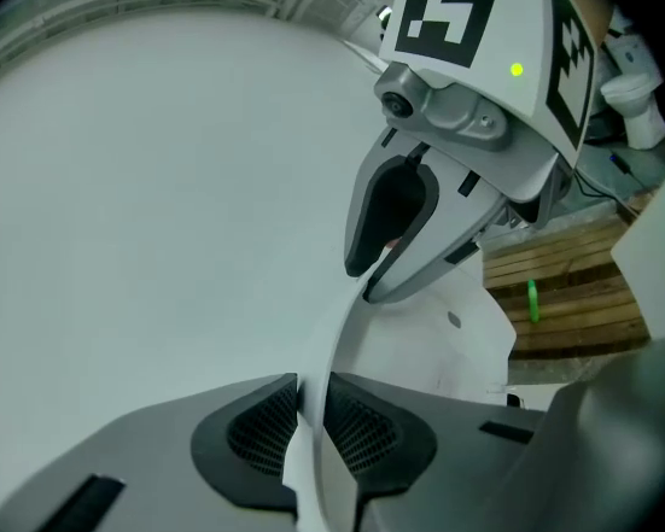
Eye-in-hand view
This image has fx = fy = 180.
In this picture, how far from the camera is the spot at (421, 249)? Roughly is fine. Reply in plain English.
The distance between the lens and the spot at (421, 249) is 9 centimeters.
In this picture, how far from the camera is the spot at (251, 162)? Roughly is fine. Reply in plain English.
The distance between the lens and the spot at (251, 162) is 28 centimeters.
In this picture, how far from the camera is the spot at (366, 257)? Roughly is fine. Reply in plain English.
The distance between the lens and the spot at (366, 257) is 14 centimeters.
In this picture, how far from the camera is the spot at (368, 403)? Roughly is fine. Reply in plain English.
The distance between the lens and the spot at (368, 403) is 6 centimeters.
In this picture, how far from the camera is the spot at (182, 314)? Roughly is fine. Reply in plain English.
The distance between the lens and the spot at (182, 314) is 17 centimeters.
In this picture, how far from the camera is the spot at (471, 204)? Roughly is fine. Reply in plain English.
The distance between the lens and the spot at (471, 204) is 7 centimeters.
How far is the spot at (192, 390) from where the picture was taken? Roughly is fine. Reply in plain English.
Relative to the camera, the spot at (192, 390) sits at a depth of 15 centimeters.
